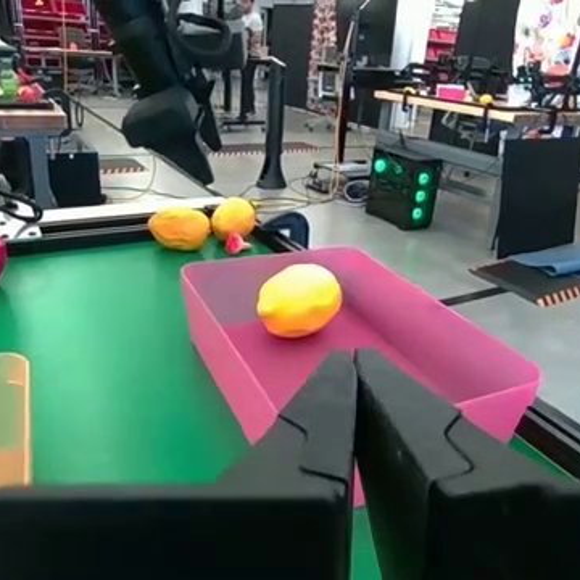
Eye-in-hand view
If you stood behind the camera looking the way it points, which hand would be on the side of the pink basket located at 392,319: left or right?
right
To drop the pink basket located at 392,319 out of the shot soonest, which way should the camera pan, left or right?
left
